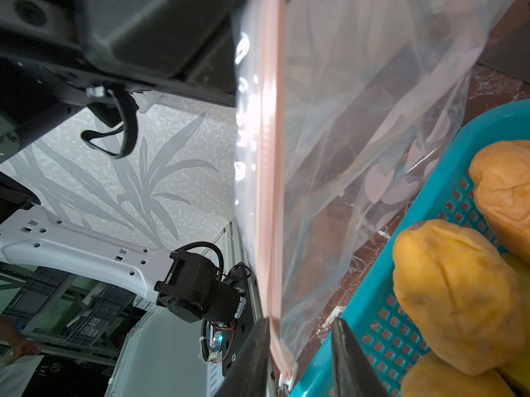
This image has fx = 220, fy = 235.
**Question:** Which way, left or right, should the bright yellow wrinkled potato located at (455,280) be pushed, as seen from the camera, to bring it to the middle of the picture?
a. left
b. right
**Answer:** a. left

**Question:** Going to the bright yellow wrinkled potato and then back again, does the gripper move leftward first, in the camera's view?
a. yes
b. no
**Answer:** b. no

**Question:** Which side border of the image, right or left, has less space between it and the teal basket located at (373,321)?
a. right
b. left
**Answer:** a. right

